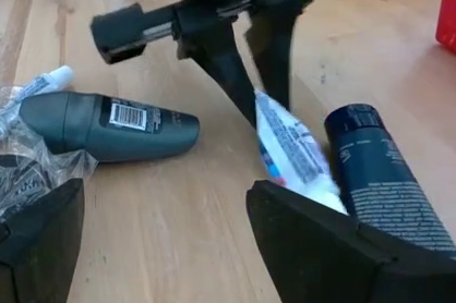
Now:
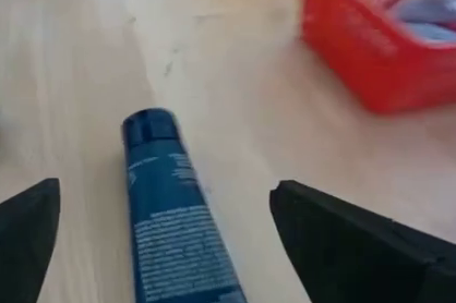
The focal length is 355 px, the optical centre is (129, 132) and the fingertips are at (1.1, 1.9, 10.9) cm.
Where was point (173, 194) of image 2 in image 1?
[386, 170]
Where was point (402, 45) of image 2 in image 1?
out of view
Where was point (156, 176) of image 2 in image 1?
[368, 155]
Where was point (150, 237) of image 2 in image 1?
[368, 201]
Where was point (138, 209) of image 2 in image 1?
[353, 179]
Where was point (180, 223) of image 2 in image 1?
[396, 194]
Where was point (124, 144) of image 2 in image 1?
[325, 135]
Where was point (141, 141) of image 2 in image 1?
[347, 129]
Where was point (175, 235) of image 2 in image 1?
[392, 203]
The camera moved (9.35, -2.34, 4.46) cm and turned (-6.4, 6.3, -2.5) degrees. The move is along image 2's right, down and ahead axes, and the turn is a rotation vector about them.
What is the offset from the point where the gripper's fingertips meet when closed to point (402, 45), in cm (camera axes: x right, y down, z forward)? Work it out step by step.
Match in image 1: out of view, so can't triangulate
Estimated depth ≈ 16.1 cm
Right of the camera = (x - centre x) * depth / focal length = (402 - 129) * 16.1 / 355 = 12.4 cm
Down from the camera = (y - centre y) * depth / focal length = (45 - 132) * 16.1 / 355 = -3.9 cm
From the fingertips = (right, down, depth) - fingertips = (12.4, -3.9, 16.1) - (1.1, 1.9, 10.9) = (11.3, -5.8, 5.2) cm
Would the fingertips close on that exact spot? no
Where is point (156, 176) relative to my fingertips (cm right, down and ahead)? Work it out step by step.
Match in image 1: (368, 155)
Lens distortion: small
Corrected for the turn = (368, 155) rotated by (6.4, -6.3, 2.5) degrees = (314, 124)
Parallax in x = 314 - 156 = 158 px
Pixels from centre = 314 - 129 = 185 px
Depth = (focal length * move right - pixels from centre * move ahead) / parallax = (355 * 9.35 - 185 * 4.46) / 158 = (3319.25 - 825.1) / 158 = 2494.15 / 158 = 15.8 cm
Right of the camera = (x - centre x) * depth / focal length = (156 - 129) * 15.8 / 355 = 1.2 cm
Down from the camera = (y - centre y) * depth / focal length = (176 - 132) * 15.8 / 355 = 2.0 cm
From the fingertips = (right, down, depth) - fingertips = (1.2, 2.0, 15.8) - (1.1, 1.9, 10.9) = (0.1, 0.1, 4.9) cm
Would the fingertips close on that exact spot? no
